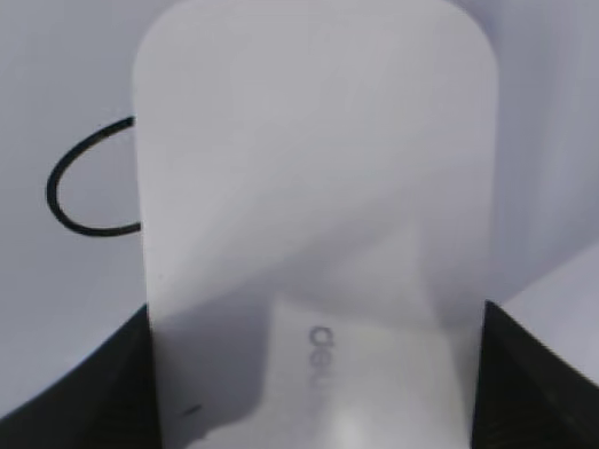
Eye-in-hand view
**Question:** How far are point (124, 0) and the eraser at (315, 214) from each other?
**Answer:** Just about 66 mm.

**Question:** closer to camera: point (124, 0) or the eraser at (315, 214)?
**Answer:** The eraser at (315, 214) is closest.

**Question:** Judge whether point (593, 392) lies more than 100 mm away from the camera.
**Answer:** No

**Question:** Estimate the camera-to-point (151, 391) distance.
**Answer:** 104 mm.

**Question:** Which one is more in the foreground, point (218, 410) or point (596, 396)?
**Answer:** Going with point (596, 396).

